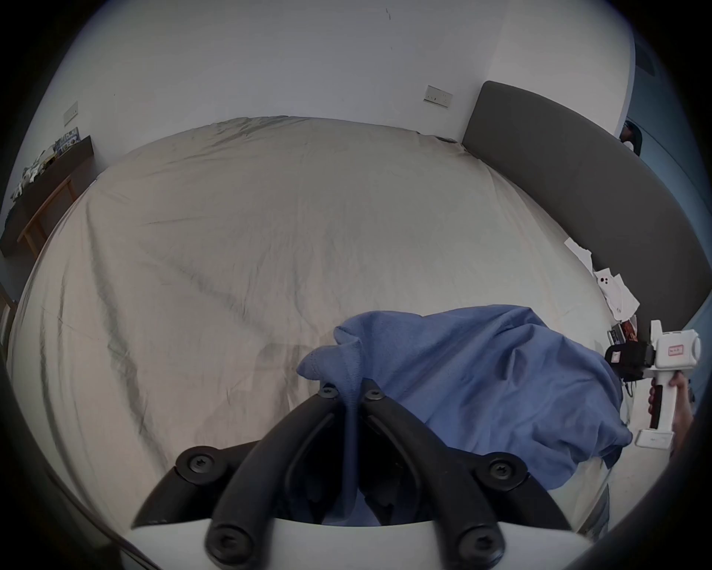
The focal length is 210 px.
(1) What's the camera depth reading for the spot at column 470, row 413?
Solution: About 14.5 centimeters from the camera.
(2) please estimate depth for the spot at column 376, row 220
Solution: Maybe 29.9 centimeters.
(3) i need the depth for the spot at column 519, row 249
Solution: The depth is 34.9 centimeters.
